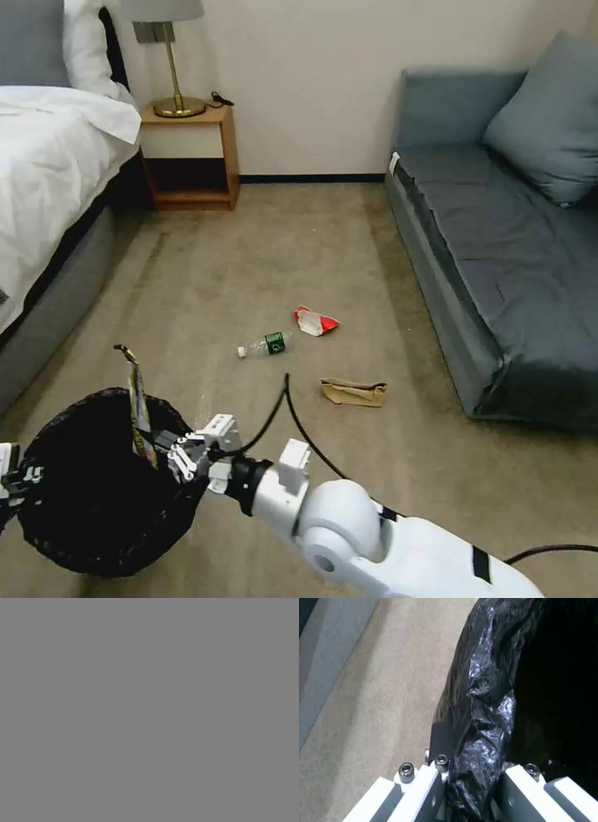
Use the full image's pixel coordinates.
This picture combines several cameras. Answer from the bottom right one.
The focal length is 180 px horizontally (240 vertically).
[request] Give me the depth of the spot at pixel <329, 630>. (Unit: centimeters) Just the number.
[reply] 48.1
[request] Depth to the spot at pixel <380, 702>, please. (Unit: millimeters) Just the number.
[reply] 516
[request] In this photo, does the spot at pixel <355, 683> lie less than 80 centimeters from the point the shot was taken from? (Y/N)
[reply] Y
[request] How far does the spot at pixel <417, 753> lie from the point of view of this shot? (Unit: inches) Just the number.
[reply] 18.0
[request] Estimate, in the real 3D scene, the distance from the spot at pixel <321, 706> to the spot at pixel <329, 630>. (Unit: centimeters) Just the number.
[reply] 16.8
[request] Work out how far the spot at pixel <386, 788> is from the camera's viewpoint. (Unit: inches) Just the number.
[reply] 3.2
